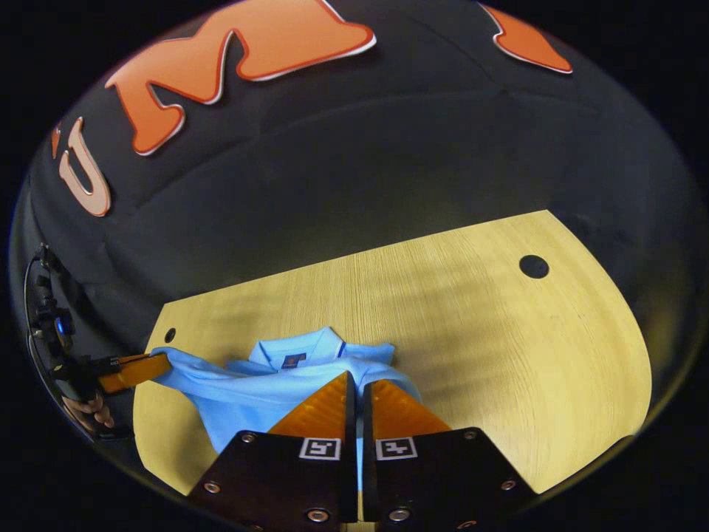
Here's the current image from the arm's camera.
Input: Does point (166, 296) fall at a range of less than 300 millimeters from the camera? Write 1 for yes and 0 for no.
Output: 0
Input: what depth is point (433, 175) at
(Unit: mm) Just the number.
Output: 296
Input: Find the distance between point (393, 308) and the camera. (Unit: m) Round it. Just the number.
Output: 0.34
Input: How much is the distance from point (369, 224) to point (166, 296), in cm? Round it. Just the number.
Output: 63
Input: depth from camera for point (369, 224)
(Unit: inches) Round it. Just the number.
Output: 15
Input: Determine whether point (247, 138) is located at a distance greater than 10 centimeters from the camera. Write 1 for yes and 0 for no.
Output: 1
